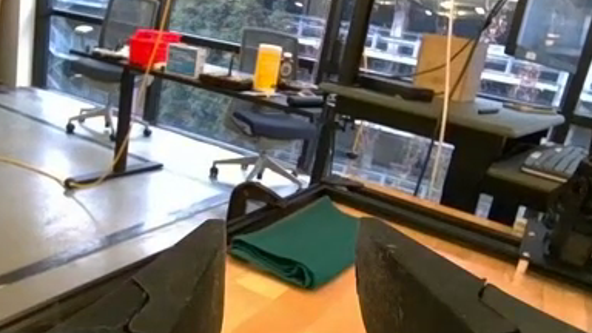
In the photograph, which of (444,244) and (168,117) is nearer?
(444,244)

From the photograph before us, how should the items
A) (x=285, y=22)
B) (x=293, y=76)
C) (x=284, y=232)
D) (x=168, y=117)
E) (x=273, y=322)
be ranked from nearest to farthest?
(x=273, y=322)
(x=284, y=232)
(x=293, y=76)
(x=285, y=22)
(x=168, y=117)

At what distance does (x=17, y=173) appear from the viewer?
97.12 inches

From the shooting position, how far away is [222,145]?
3.50 m

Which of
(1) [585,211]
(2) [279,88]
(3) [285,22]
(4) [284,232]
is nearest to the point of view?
(4) [284,232]

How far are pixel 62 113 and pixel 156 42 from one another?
1734 mm

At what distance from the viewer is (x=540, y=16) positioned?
3.856ft

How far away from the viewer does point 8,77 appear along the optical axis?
3.81 metres

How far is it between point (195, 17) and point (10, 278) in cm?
232.2

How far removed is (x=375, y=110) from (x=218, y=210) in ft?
5.02

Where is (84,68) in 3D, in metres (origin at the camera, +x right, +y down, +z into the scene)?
(-1.535, -0.709, 3.464)

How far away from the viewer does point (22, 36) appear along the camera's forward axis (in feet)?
12.30

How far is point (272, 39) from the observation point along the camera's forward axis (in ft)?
8.37

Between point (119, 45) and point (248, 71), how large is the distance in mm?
1263

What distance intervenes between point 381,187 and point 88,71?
10.015 feet

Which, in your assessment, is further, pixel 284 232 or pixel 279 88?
pixel 279 88

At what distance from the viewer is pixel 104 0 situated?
12.057ft

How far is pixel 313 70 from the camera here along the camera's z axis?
319.5 centimetres

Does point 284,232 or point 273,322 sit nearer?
point 273,322

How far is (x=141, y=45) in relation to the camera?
2.27 m

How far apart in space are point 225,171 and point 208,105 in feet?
1.95

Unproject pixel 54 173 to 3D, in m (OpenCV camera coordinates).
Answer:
(-1.289, 0.037, 2.550)

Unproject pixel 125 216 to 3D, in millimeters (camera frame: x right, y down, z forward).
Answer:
(-795, 233, 2261)
